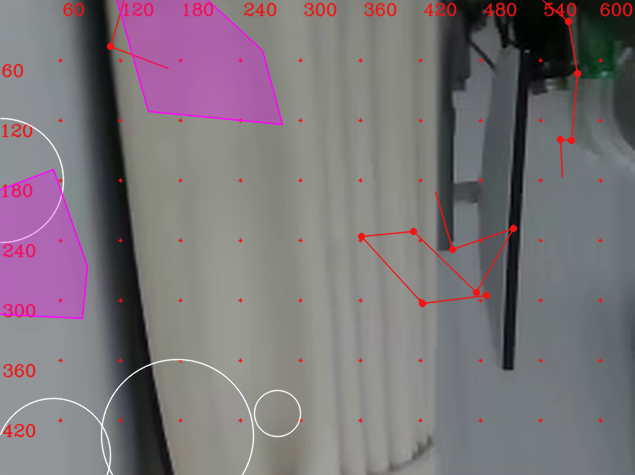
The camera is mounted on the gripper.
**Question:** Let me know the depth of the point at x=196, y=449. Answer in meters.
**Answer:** I'd say 0.855 metres.

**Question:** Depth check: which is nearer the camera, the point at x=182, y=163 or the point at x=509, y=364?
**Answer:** The point at x=182, y=163 is closest.

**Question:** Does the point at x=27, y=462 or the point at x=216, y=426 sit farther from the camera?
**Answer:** The point at x=216, y=426 is the more distant one.

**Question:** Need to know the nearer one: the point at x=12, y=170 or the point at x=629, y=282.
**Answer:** The point at x=12, y=170 is nearer the lens.

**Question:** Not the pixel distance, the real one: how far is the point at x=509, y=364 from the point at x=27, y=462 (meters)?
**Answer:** Estimated: 1.140 metres.

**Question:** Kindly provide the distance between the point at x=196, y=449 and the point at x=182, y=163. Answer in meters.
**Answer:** It's about 0.169 metres.

